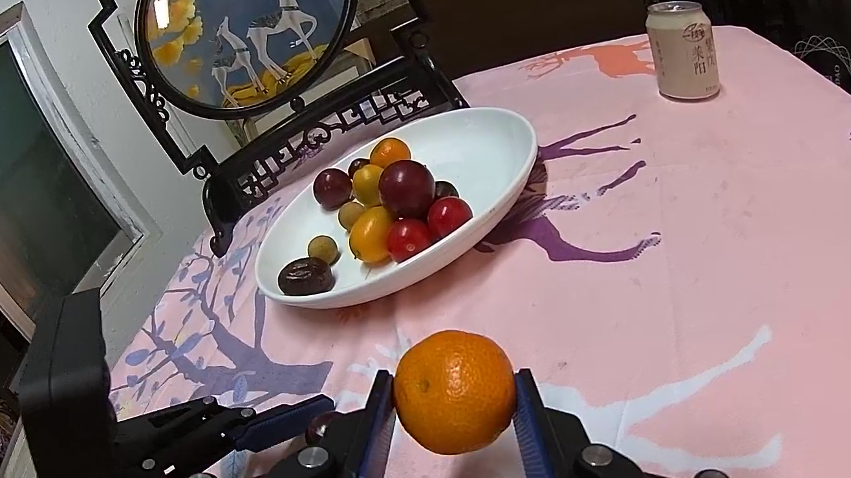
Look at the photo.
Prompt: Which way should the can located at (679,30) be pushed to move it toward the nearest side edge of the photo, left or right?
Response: right

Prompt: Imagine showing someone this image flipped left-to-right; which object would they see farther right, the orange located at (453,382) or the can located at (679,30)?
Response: the orange

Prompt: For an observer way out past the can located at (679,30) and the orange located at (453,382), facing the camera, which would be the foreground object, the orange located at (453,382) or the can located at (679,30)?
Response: the can

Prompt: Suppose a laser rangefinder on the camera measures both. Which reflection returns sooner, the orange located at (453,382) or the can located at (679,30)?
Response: the orange

